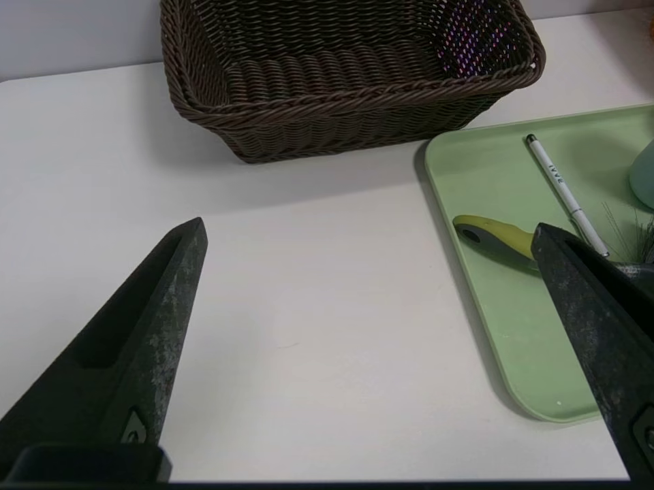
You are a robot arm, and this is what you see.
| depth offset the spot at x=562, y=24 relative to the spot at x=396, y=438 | 0.220 meters |
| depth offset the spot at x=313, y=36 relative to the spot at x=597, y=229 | 0.082 meters |
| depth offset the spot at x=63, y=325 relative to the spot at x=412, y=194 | -0.058 meters |
